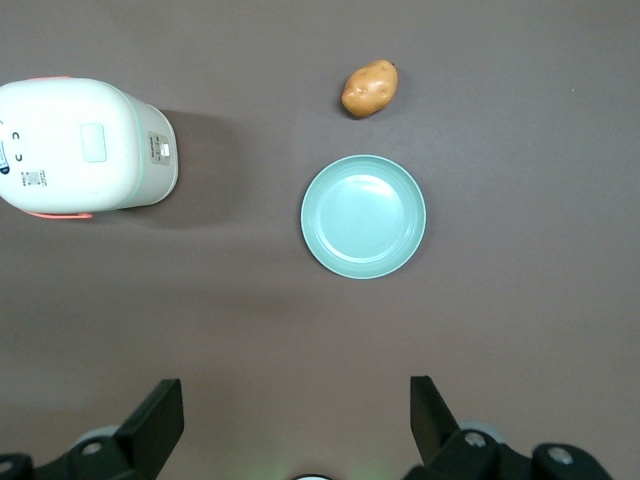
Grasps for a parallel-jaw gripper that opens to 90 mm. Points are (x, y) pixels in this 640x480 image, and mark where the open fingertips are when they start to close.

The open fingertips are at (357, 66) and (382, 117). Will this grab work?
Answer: Yes

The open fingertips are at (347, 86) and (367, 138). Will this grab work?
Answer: No

